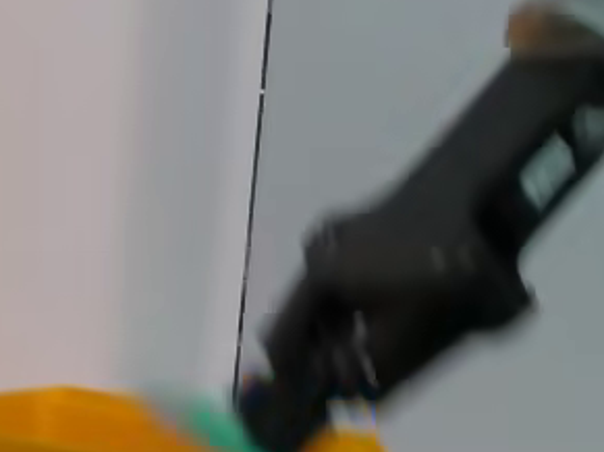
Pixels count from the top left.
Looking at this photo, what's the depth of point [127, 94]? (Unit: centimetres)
78.6
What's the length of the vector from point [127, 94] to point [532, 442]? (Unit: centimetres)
34.3
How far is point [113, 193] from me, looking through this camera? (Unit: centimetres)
78.2
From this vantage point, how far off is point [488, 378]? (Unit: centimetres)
83.4
